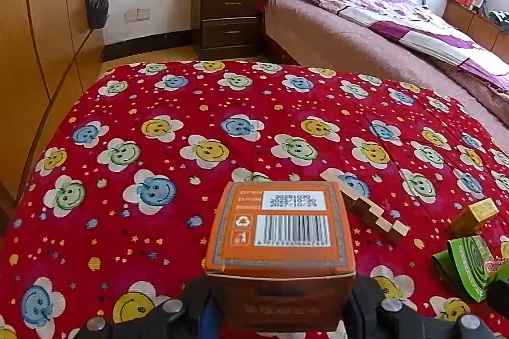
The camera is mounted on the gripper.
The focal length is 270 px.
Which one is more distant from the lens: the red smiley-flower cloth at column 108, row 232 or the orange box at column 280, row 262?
the red smiley-flower cloth
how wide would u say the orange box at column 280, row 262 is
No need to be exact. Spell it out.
four centimetres
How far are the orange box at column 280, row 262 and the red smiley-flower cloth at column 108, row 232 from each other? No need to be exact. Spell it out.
thirteen centimetres
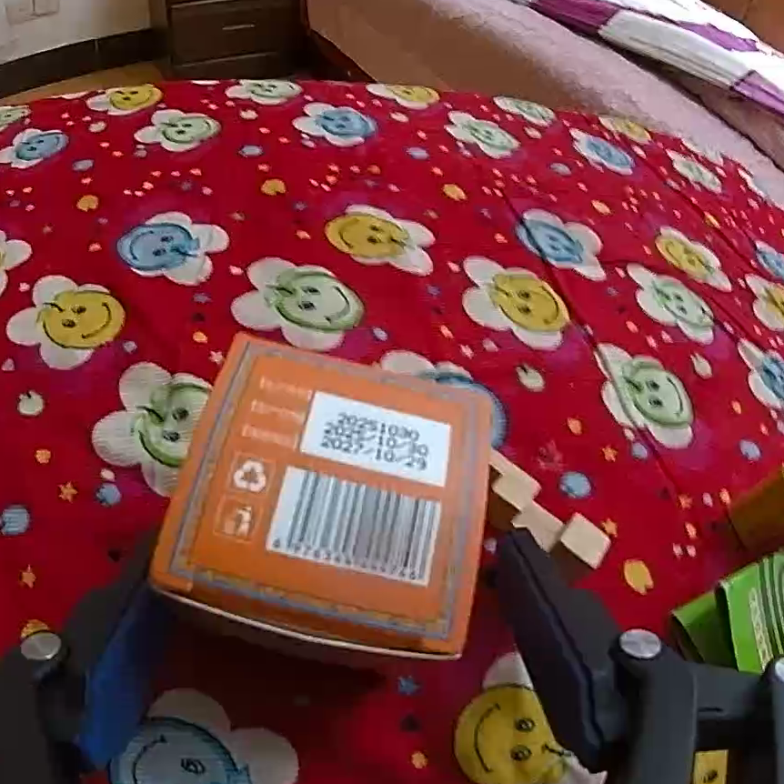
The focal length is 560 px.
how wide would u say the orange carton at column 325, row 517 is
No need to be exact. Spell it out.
five centimetres
